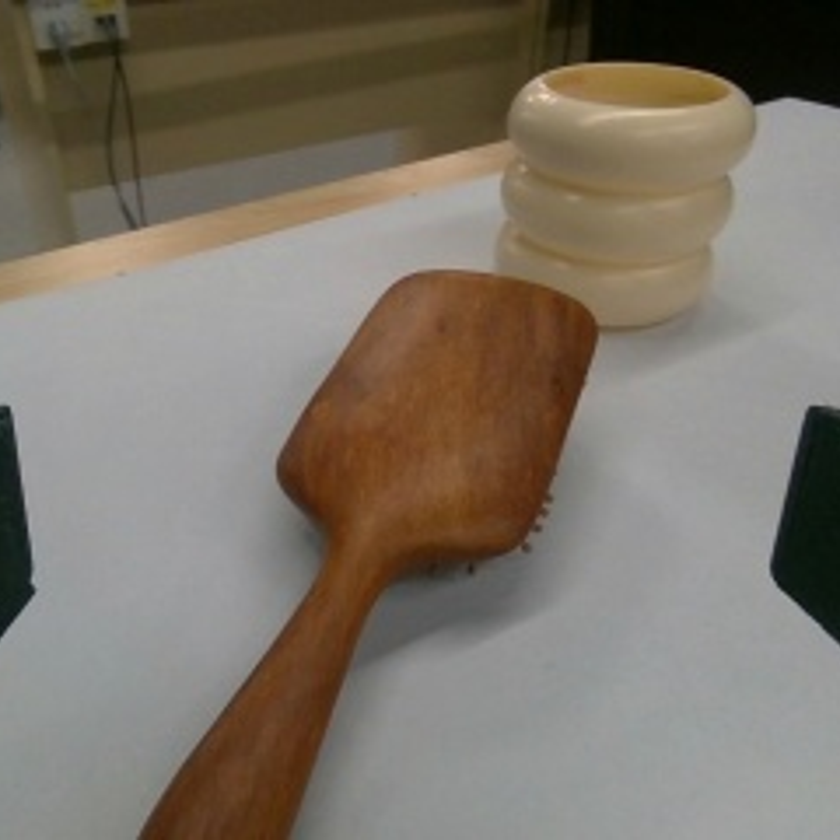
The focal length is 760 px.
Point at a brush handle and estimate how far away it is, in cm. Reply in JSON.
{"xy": [232, 796], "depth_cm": 16.8}
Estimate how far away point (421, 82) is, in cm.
169.1
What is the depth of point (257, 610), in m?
0.236
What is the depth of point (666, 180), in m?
0.311
